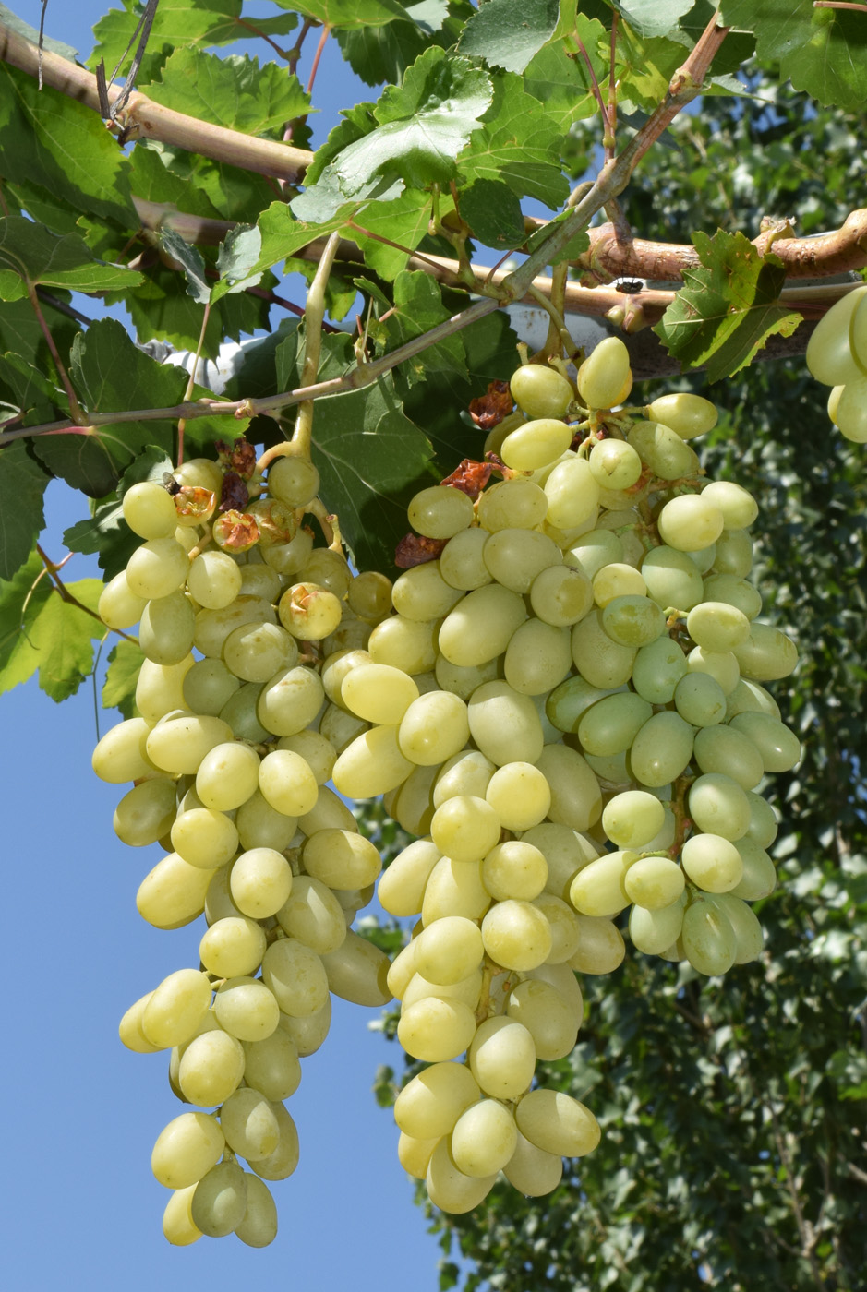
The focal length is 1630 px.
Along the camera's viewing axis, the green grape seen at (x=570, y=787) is 45.1 cm out.
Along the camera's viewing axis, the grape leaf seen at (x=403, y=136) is 44.3 cm out.
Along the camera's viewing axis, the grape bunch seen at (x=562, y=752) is 45.8 cm out.
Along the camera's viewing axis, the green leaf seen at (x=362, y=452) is 54.5 cm out.
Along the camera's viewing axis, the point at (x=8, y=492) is 56.5 cm out.
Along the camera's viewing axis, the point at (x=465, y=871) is 44.1 cm out.
